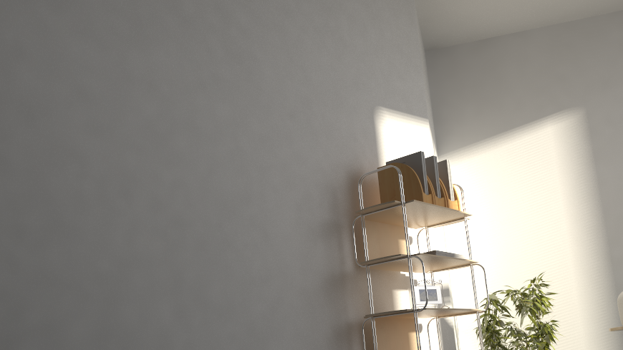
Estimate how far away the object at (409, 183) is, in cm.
319.0
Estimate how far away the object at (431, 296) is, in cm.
312.3
